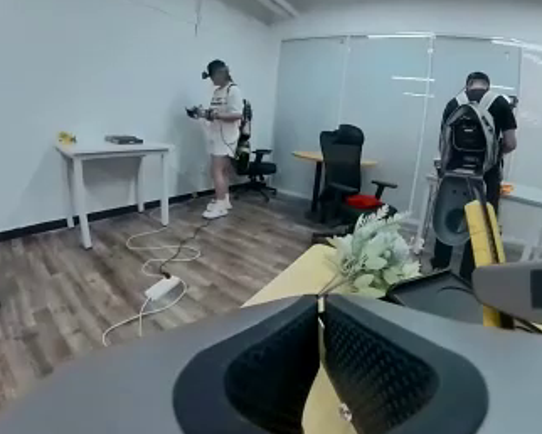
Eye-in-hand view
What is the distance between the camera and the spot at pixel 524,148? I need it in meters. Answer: 1.80 m
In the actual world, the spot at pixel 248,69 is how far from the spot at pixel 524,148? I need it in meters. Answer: 3.50 m
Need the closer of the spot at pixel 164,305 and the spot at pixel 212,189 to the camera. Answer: the spot at pixel 164,305
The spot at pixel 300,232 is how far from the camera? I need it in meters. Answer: 2.41 m
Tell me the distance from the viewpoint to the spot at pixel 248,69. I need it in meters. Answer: 3.06 m
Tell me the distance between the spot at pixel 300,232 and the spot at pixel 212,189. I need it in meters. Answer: 1.46 m
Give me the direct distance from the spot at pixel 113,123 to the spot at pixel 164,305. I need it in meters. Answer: 1.74 m
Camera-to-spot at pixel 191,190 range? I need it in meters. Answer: 3.08 m
